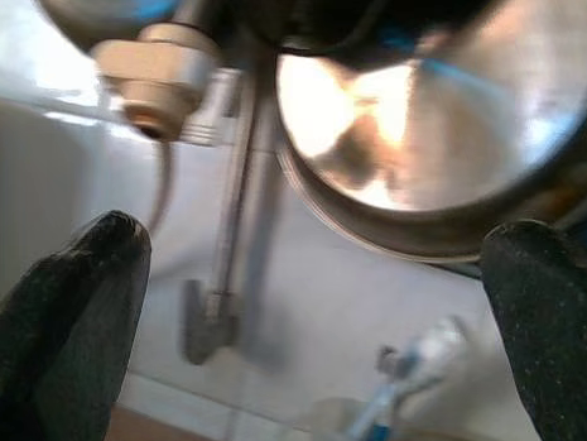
(1) Tell me the distance from the viewpoint to the surface at [162, 205]. No need to be exact.
Solution: 390mm
(2) Which one is less deep in the scene, the surface at [485, 417] or the surface at [446, 111]?
Solution: the surface at [446, 111]
(3) Roughly how far is the surface at [399, 36] from the surface at [485, 417] in the actual scene? No need to be exact.
Solution: 302mm
(4) Compute the depth of the surface at [399, 36] in camera coordinates. No need to be exact.
Solution: 341mm
(5) Tell me the distance from the viewpoint to the surface at [82, 335]. No need to be exact.
Solution: 67mm
(6) Distance of the surface at [524, 5] from the lens? No need to be exact.
Solution: 309mm
